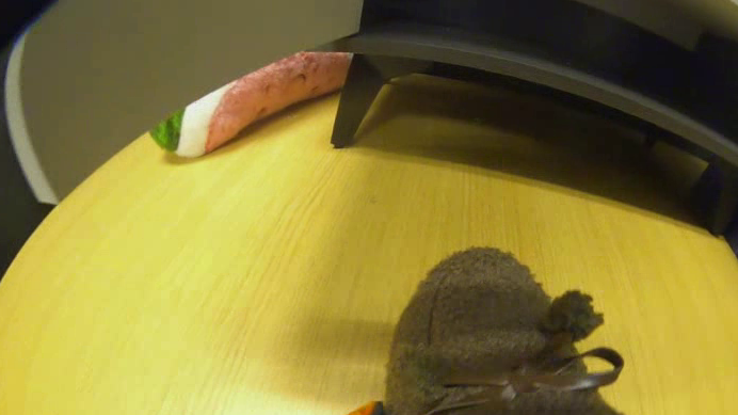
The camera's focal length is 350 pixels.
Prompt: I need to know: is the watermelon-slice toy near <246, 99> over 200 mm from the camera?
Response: Yes

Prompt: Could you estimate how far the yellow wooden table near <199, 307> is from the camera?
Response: 193 mm

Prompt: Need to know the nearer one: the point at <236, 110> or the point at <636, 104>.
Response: The point at <636, 104>

